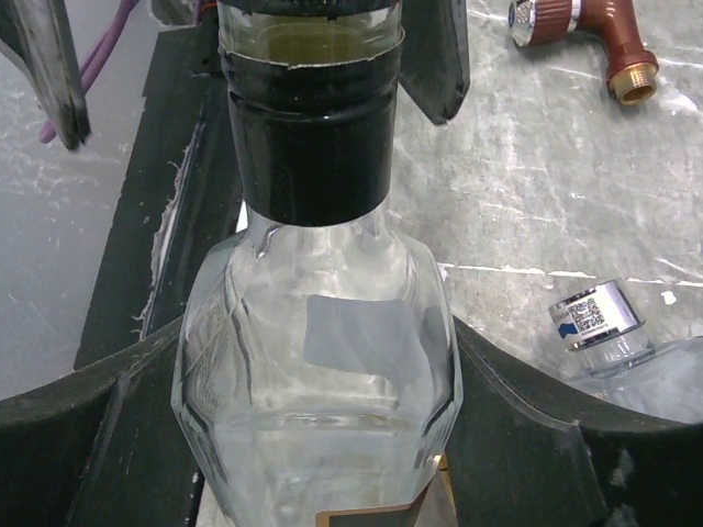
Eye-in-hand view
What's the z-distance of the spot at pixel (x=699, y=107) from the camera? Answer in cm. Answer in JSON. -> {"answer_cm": 28.6}
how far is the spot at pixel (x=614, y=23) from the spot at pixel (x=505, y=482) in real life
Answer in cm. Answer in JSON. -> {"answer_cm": 30.9}
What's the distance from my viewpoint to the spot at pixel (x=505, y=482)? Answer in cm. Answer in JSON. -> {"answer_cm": 7.7}
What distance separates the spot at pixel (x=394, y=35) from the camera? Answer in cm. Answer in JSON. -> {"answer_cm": 8.5}
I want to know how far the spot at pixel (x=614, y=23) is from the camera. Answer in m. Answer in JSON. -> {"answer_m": 0.289}
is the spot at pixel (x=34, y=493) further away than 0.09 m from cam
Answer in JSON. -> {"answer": false}
